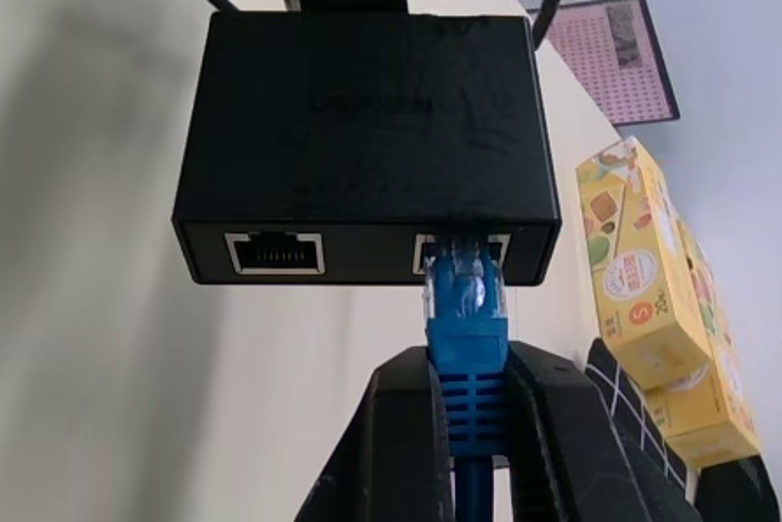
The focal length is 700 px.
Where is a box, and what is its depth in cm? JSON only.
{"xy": [649, 320], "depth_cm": 46.3}
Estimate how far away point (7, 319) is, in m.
0.17
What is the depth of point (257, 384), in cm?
23.4
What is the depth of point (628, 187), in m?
0.54
